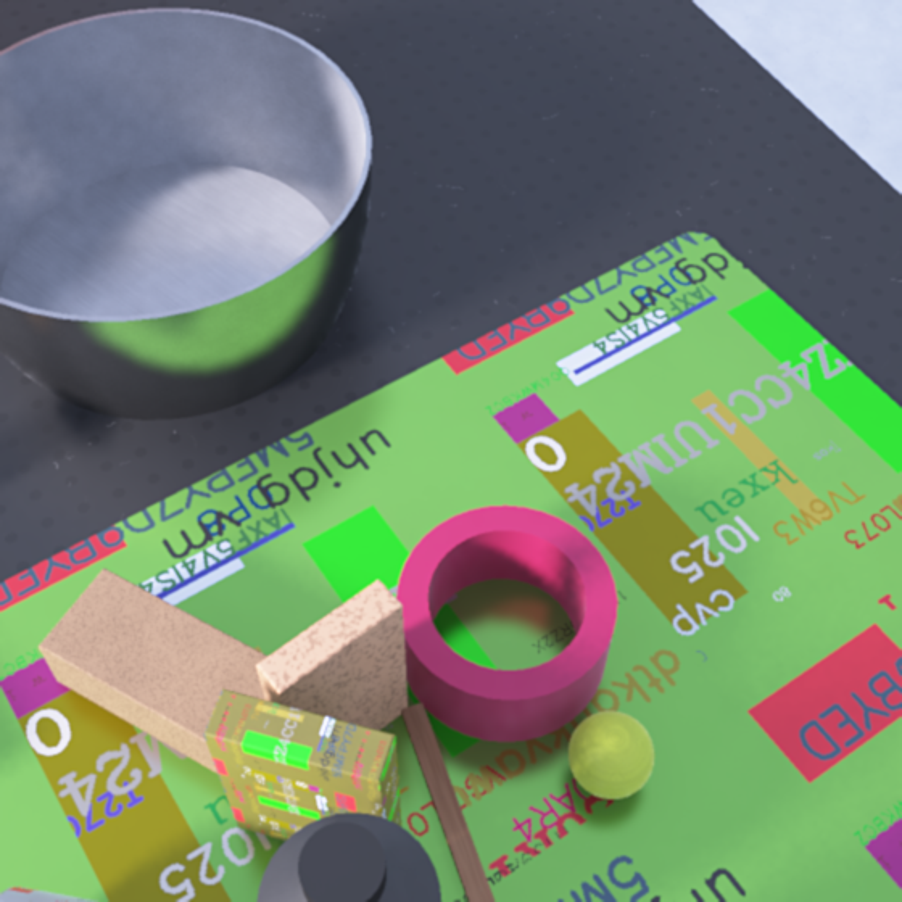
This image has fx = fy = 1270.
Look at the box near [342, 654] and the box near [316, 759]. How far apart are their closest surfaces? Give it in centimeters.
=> 0.5
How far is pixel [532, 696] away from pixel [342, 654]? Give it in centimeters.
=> 9.8
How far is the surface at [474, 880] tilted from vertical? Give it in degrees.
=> 89
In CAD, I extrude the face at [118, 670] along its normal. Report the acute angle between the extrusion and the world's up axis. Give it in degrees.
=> 0
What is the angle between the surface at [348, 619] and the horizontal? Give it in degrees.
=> 0
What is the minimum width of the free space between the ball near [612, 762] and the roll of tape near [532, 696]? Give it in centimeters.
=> 1.0
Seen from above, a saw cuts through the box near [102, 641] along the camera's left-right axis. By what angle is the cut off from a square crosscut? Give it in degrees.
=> 61
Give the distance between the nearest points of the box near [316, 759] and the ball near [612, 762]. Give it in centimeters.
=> 8.1
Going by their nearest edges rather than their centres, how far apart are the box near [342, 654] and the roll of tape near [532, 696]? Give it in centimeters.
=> 0.7
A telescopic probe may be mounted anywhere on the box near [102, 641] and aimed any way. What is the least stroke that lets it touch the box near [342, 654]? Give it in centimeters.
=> 0.7
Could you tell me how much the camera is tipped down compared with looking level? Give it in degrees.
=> 54
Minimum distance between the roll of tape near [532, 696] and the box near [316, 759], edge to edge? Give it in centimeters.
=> 5.4
